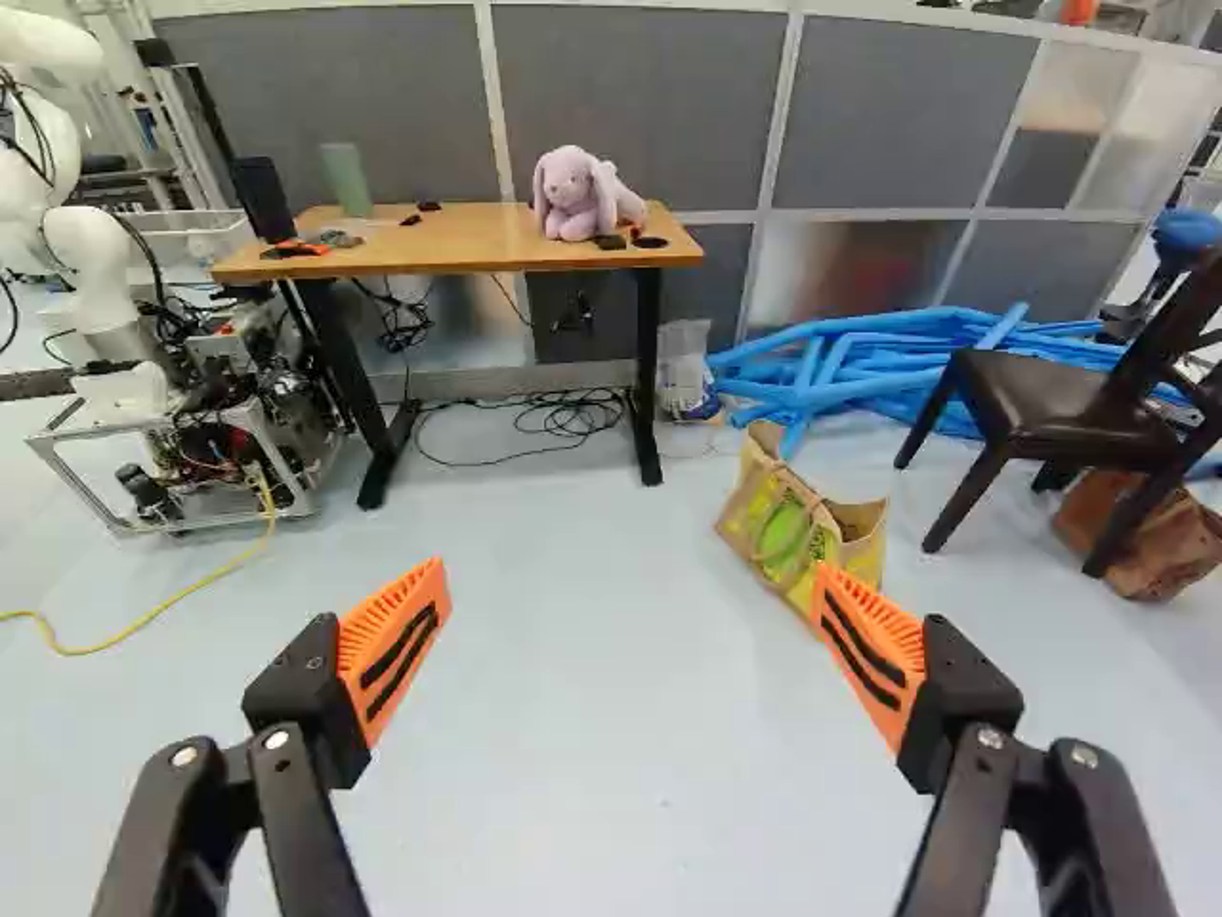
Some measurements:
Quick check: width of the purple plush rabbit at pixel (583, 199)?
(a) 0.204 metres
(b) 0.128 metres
(a)
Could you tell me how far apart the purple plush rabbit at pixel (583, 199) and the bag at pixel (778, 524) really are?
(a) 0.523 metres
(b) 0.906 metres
(b)
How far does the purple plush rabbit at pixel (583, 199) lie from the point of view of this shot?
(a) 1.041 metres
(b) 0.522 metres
(a)
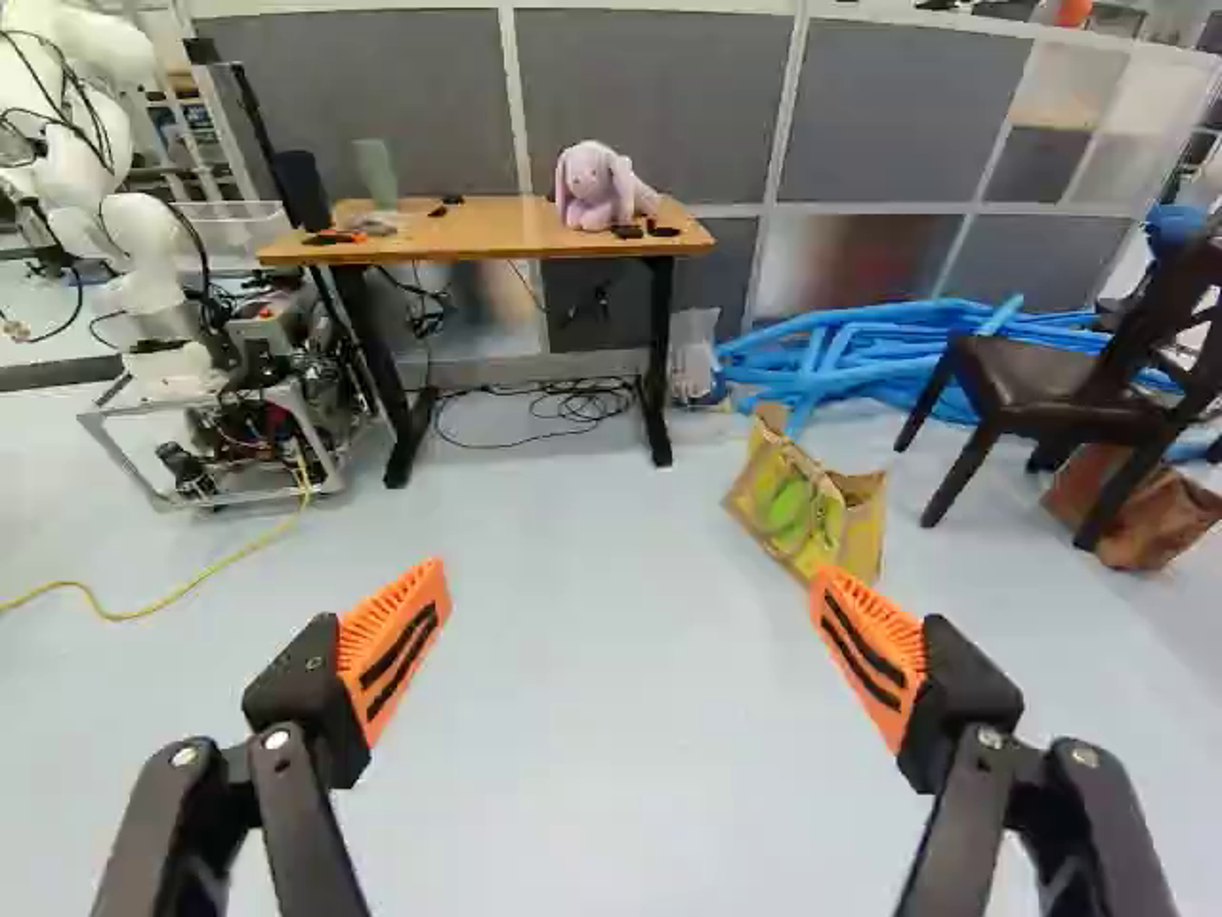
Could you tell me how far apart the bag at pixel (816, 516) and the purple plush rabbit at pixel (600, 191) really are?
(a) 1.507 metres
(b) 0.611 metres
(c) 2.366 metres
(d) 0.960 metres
(d)
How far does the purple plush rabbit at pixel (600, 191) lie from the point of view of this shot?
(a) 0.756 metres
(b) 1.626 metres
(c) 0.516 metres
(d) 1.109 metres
(d)
